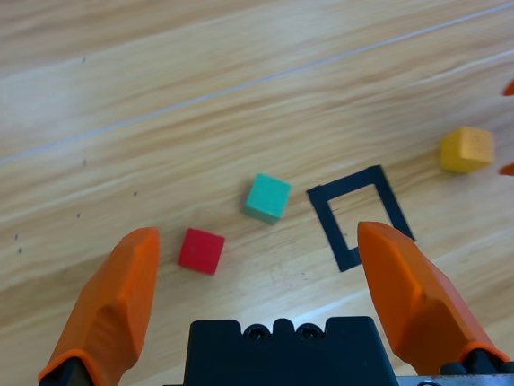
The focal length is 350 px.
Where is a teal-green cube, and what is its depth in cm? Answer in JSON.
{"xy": [267, 201], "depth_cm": 37.2}
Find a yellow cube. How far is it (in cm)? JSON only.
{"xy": [466, 152], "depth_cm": 40.2}
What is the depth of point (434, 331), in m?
0.096
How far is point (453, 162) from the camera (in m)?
0.419
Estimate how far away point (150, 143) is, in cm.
41.8
